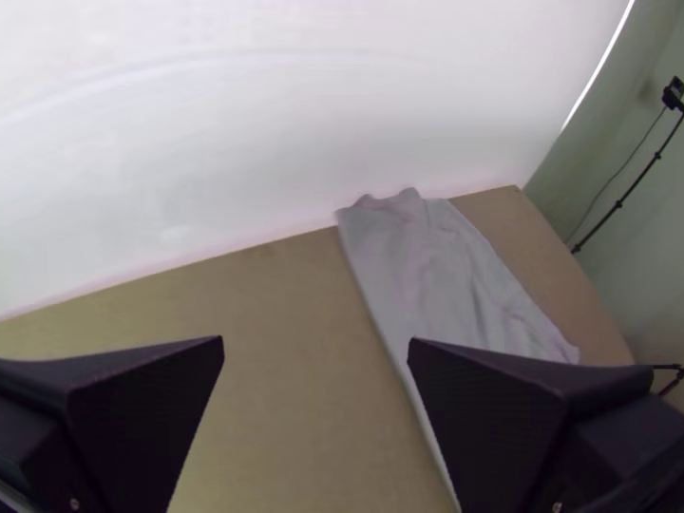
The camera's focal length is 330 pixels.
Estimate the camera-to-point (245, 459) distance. 25.9 cm
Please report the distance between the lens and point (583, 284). 55.9 cm
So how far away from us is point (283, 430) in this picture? 28.6 cm
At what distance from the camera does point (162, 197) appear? 30.8 cm
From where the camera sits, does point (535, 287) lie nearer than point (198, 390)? No
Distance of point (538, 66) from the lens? 45.0 cm
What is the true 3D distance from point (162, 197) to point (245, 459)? 28.1 cm
